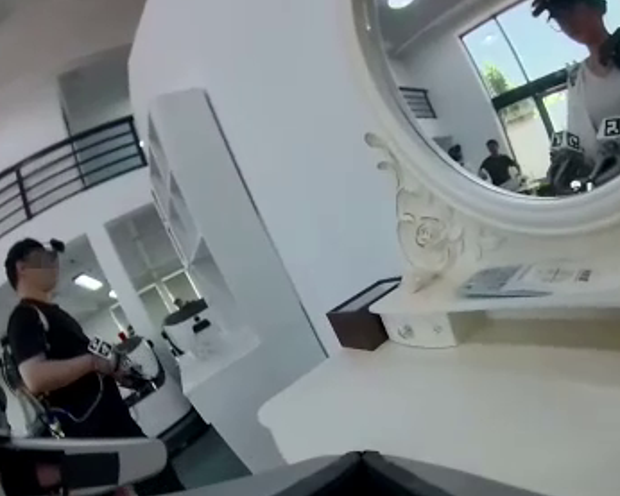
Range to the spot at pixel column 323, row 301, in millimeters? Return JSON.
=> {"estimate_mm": 999}
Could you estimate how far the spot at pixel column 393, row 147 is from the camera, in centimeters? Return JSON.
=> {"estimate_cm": 47.8}
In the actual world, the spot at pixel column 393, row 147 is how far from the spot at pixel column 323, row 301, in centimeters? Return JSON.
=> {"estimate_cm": 65.4}
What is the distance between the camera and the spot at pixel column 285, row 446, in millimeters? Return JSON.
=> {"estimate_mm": 337}
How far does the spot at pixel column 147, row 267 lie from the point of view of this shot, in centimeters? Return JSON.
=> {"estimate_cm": 302.2}
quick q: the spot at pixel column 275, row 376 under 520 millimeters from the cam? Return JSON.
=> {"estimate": false}
